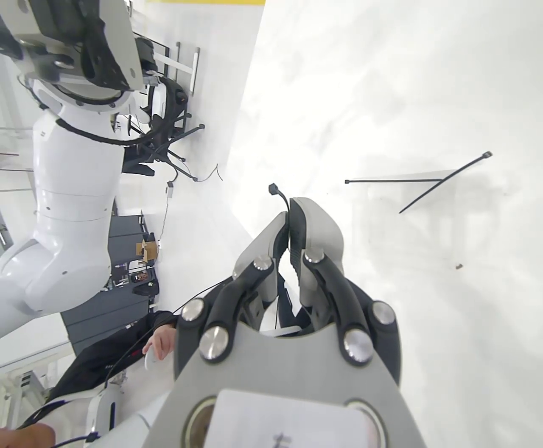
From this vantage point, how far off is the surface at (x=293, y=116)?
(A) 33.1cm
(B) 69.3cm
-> (A)
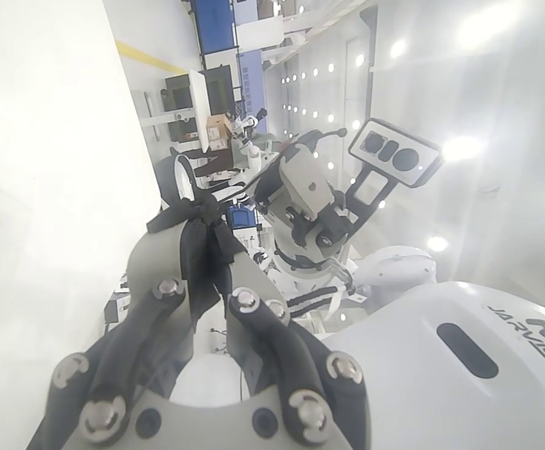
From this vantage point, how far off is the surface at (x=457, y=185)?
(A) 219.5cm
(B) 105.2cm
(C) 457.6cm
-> (C)
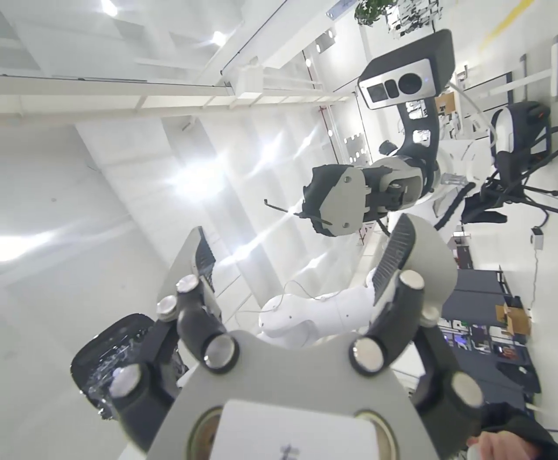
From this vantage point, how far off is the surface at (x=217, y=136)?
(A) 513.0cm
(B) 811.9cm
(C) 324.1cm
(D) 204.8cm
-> (A)
